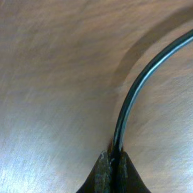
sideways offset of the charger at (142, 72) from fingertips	Right by 1.3 cm
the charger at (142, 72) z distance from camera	8.9 cm
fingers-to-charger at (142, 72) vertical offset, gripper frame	Up by 4.5 cm
